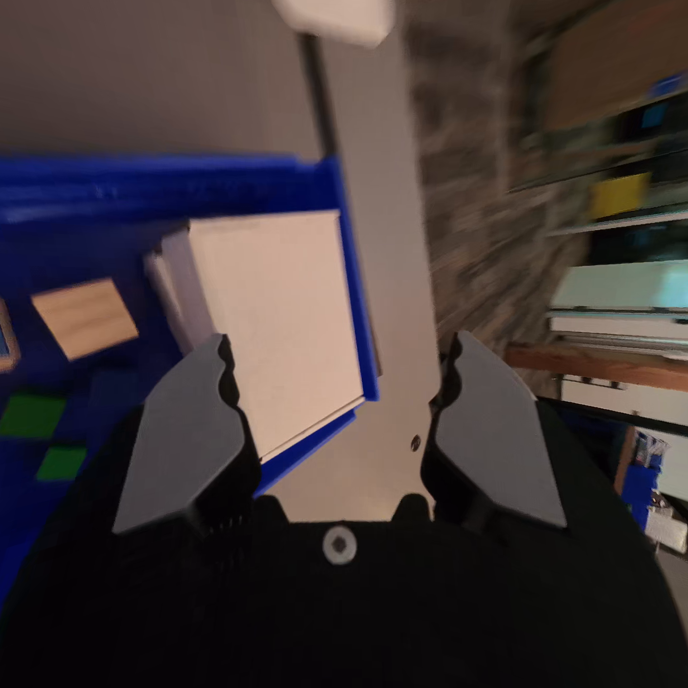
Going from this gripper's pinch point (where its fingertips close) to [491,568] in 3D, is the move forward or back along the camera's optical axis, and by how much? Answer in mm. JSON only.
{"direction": "back", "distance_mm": 98}

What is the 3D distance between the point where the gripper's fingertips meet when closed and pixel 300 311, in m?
0.07

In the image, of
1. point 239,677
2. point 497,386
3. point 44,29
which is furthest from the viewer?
point 44,29

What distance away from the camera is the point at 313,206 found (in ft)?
0.80

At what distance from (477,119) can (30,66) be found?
2386 mm

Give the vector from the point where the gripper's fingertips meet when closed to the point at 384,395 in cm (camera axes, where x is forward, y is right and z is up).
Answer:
(31.8, 6.7, -9.0)

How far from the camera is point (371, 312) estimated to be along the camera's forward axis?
0.41 m

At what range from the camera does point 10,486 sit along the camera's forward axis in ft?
0.64

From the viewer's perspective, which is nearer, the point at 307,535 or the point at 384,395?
the point at 307,535

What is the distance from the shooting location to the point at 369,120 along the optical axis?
1.180 ft

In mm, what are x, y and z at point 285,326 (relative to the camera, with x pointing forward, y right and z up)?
(196, -40, 12)

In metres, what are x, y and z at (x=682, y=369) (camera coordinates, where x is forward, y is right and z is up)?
(1.925, 2.259, -0.168)

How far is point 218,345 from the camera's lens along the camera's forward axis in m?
0.11

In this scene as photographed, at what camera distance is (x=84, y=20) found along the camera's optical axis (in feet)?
0.62

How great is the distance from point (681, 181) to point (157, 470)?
21.719ft

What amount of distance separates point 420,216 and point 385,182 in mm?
91

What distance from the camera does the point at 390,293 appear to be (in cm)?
43.7

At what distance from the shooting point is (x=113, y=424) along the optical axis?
8.96 inches

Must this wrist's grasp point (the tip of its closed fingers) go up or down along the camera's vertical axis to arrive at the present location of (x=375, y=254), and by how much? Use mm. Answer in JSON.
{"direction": "up", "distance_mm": 119}

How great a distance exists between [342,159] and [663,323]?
158.48 inches

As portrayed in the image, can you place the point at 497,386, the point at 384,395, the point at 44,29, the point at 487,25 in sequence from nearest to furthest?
the point at 497,386, the point at 44,29, the point at 384,395, the point at 487,25

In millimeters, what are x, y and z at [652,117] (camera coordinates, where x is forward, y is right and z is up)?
(3387, 3622, 2659)

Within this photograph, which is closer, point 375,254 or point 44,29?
point 44,29

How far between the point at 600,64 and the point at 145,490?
10.174 ft

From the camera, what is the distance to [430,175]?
1629 mm

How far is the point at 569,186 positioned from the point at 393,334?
14.605ft

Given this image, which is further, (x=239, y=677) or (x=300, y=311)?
(x=300, y=311)
